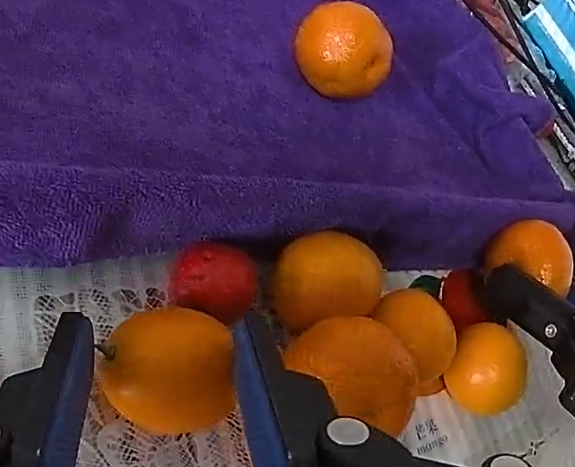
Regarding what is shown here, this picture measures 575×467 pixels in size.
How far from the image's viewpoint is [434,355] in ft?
0.56

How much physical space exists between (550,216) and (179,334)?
191 mm

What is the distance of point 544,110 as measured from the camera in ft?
0.94

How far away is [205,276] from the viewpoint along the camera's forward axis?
0.474 ft

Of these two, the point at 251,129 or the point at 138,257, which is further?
the point at 251,129

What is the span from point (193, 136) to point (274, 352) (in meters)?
0.11

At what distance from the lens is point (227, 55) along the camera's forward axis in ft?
0.74

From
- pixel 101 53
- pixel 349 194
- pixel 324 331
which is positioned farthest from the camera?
pixel 101 53

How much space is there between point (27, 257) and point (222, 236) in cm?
5.4

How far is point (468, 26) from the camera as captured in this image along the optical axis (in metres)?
0.30

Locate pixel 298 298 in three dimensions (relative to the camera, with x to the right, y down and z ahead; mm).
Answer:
(3, 19, 159)

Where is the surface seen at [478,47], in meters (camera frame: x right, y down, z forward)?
(0.116, -0.104, 0.295)

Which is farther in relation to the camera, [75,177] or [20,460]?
[75,177]

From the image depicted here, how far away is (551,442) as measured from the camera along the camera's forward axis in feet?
0.71

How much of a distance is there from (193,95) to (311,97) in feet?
0.20

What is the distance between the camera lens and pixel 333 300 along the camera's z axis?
16.0cm

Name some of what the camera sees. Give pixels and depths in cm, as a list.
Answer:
- stem [106, 350]: 12.0 cm
- purple towel [83, 104]: 17.3 cm

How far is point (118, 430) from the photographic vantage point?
0.13 metres
